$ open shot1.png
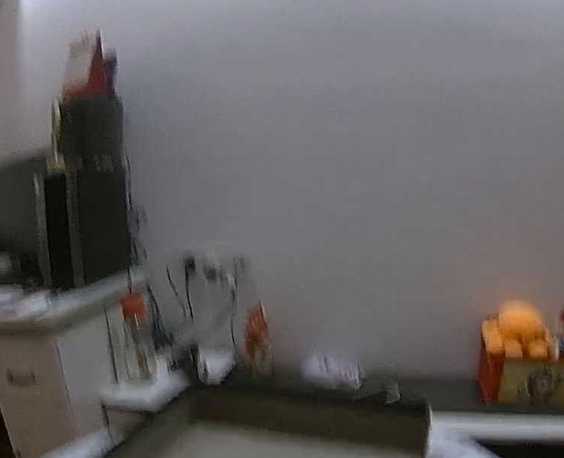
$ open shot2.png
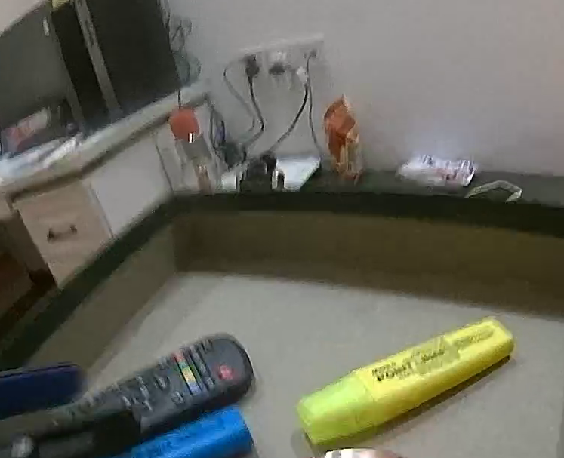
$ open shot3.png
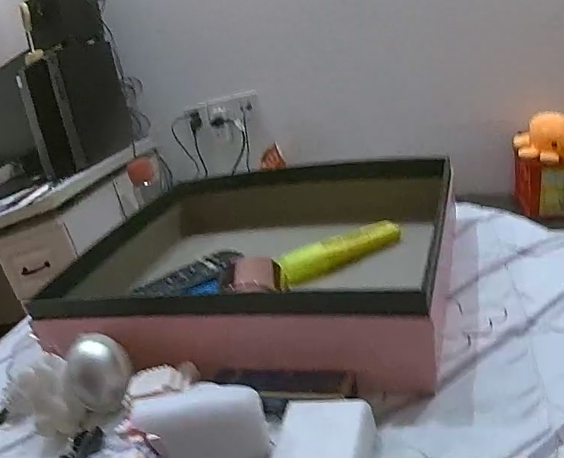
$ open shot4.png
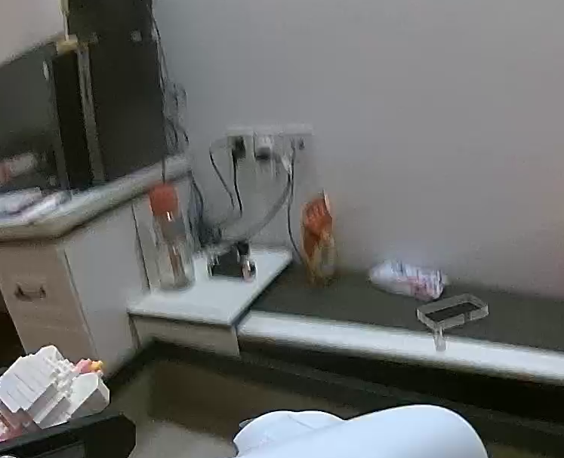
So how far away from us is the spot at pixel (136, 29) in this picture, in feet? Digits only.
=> 4
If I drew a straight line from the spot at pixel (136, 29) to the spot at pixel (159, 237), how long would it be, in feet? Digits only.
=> 2
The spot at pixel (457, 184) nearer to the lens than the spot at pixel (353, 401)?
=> no
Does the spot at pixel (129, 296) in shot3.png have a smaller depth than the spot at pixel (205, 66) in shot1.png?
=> yes
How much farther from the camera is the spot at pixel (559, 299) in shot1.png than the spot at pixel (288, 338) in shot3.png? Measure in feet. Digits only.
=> 3
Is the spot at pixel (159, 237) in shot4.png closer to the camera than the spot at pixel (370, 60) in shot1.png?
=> yes
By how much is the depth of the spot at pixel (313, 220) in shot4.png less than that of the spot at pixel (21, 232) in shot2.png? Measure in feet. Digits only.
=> 3
